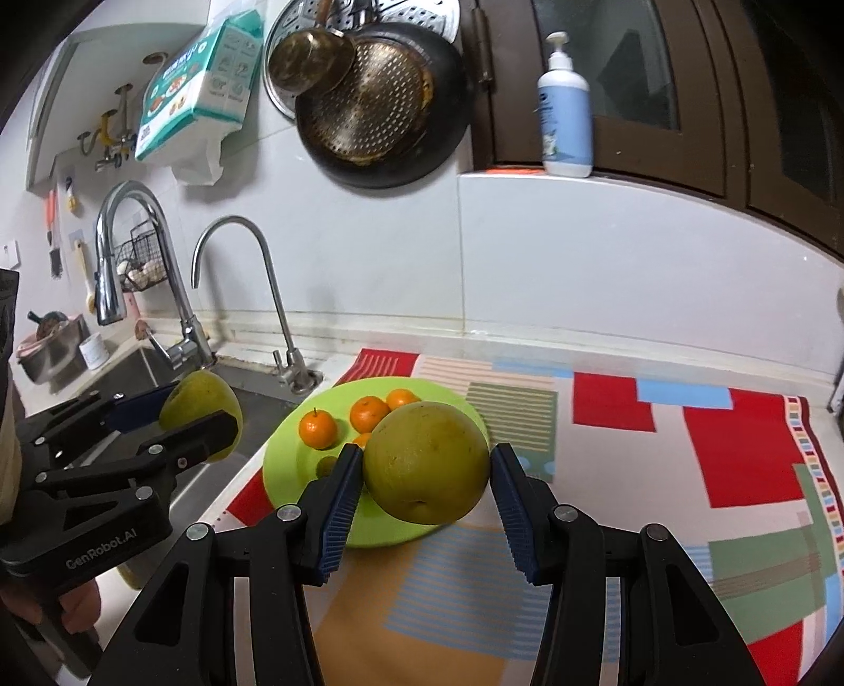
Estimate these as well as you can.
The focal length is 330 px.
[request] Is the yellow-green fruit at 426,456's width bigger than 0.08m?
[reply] no
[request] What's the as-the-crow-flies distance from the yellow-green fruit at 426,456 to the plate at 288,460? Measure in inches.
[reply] approximately 9.6in
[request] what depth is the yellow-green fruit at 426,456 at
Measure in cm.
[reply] approximately 10.2cm
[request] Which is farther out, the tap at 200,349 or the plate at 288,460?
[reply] the tap
